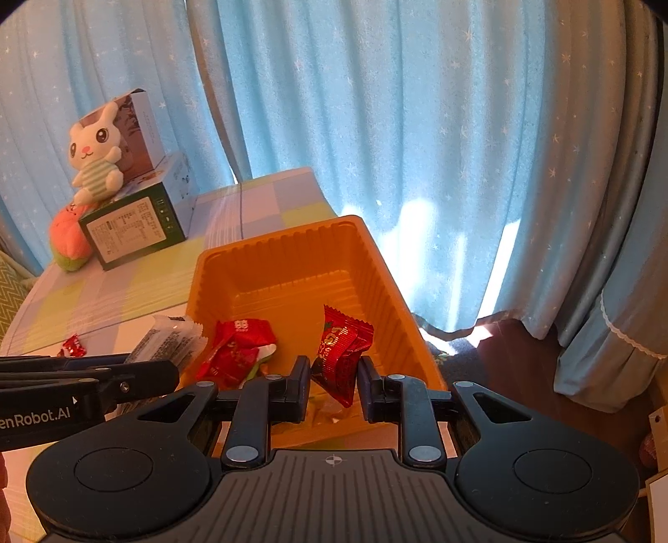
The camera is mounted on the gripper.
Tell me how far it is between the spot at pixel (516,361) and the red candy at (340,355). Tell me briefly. approx 121.0 centimetres
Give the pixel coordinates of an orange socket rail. I can't find the orange socket rail in this picture.
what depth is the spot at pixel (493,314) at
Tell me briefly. It's roughly 114.8 centimetres from the lens.
